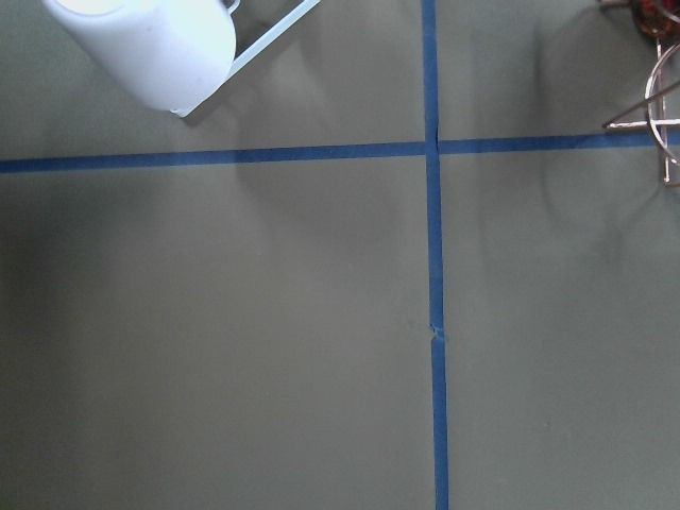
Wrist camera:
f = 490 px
please estimate depth for pixel column 213, row 218
A rough figure will do. Answer: Somewhere near 0.37 metres.
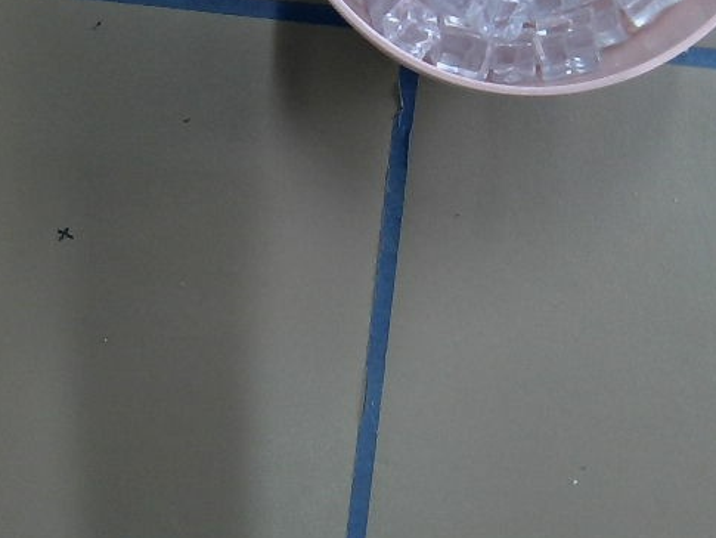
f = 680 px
please estimate depth for pixel column 657, row 314
A rough figure will do. Answer: Somewhere near 0.36 metres.
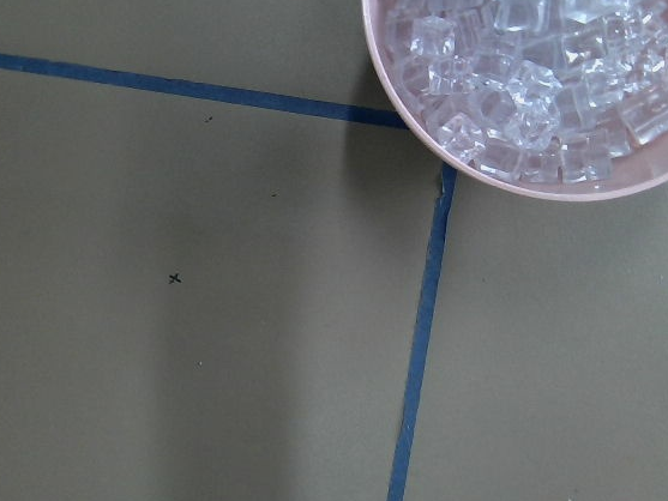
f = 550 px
please estimate depth for pixel column 191, row 83
A rough figure will do. Answer: Somewhere near 0.37 metres.
